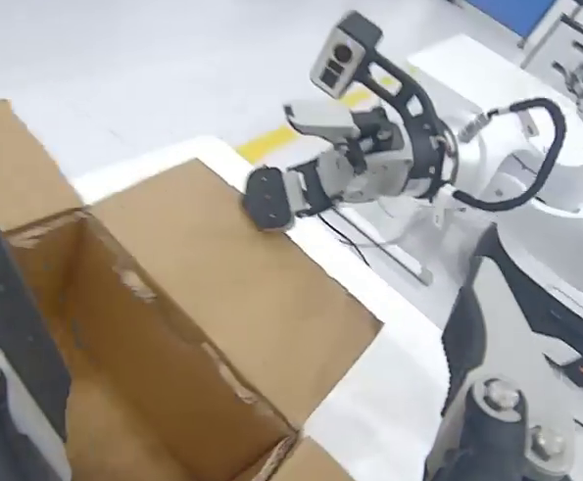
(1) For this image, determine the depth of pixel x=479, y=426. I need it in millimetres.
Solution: Roughly 84 mm.
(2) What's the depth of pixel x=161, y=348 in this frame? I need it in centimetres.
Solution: About 35.4 cm.
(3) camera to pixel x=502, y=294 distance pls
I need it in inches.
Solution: Close to 4.6 in.
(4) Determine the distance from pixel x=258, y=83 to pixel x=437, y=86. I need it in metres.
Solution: Roughly 1.226 m.
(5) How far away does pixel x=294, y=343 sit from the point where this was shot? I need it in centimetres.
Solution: 34.1 cm from the camera.
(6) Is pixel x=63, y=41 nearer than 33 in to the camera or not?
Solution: No.
